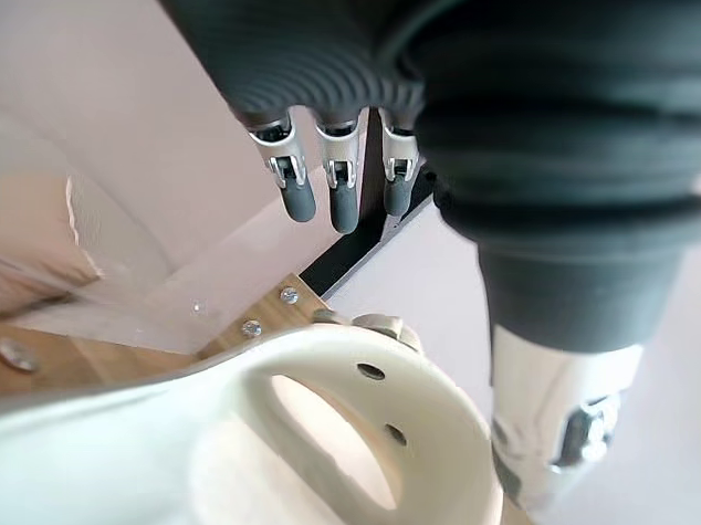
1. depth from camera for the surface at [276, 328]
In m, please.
It's 0.170 m away.
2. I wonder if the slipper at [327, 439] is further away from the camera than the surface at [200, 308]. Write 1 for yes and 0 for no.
0
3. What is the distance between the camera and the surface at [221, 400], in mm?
Estimated at 105 mm.
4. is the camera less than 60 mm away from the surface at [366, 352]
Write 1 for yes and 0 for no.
0
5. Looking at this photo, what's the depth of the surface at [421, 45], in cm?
Close to 4.8 cm.
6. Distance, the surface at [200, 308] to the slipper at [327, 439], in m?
Close to 0.113 m.
